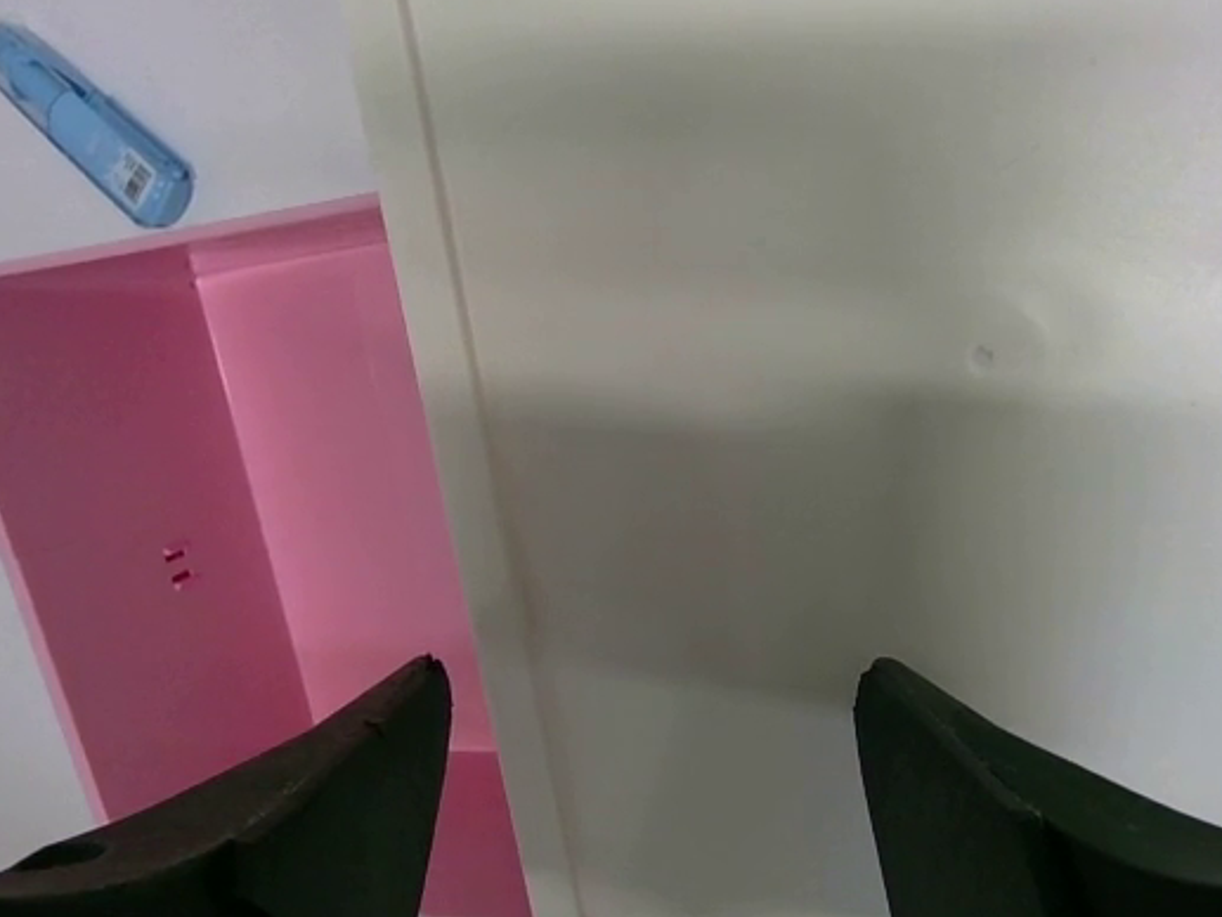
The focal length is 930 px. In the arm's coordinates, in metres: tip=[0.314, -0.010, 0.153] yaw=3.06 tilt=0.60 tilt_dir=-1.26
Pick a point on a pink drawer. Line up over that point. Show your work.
Pink drawer: pixel (187, 410)
Going straight down, the gripper lands at: (673, 641)
Gap right in the image: about -0.147 m
Gap up in the image: about 0.025 m
Image right, in the arm's axes = (cos(yaw), sin(yaw)) = (cos(3.06), sin(3.06)) = (-0.997, 0.082)
Image up, in the arm's axes = (-sin(yaw), cos(yaw)) = (-0.082, -0.997)
Move = gap right * image right + gap up * image up = -0.147 * (-0.997, 0.082) + 0.025 * (-0.082, -0.997) = (0.145, -0.037) m
New position = tip + move = (0.314, -0.010) + (0.145, -0.037) = (0.459, -0.047) m
Length of the move = sqrt(0.145^2 + (-0.037)^2) = 0.150 m
Already lined up (within 0.02 m)? 0.150 >= 0.02, so no
